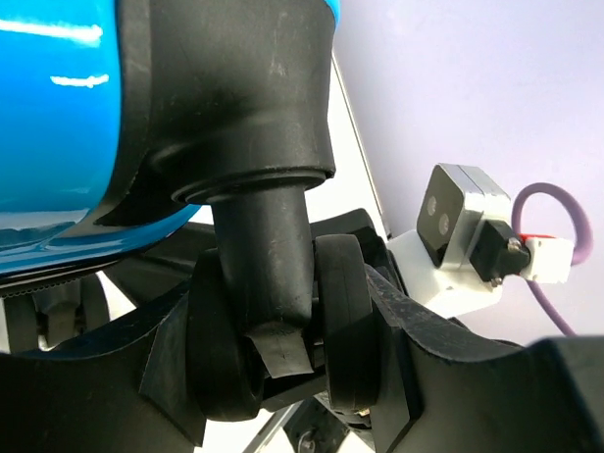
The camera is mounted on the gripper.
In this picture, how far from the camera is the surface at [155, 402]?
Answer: 81 mm
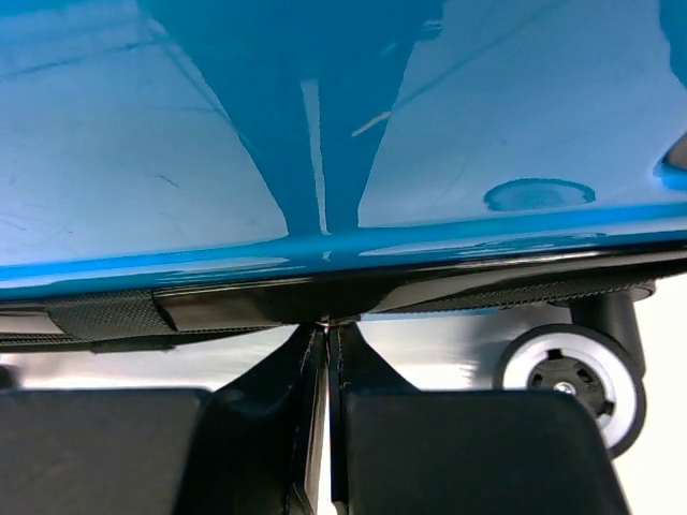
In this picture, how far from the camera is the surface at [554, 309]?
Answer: 216 mm
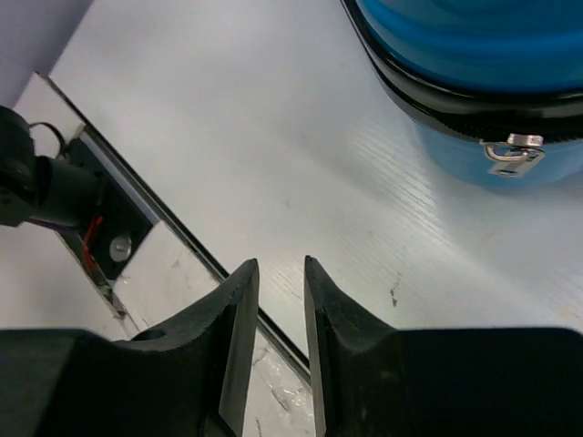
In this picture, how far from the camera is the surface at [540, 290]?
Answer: 194 mm
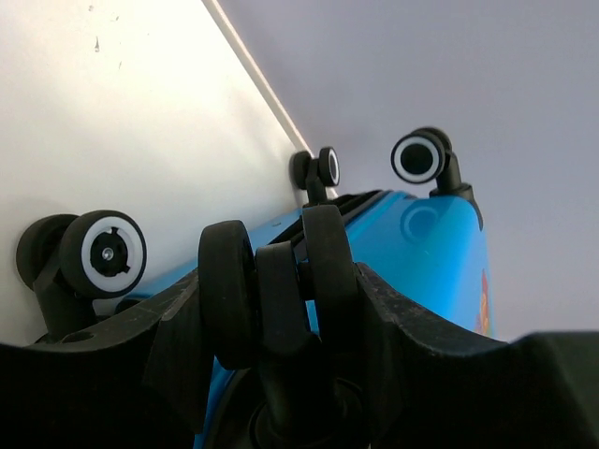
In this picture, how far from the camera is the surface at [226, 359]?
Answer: 114 mm
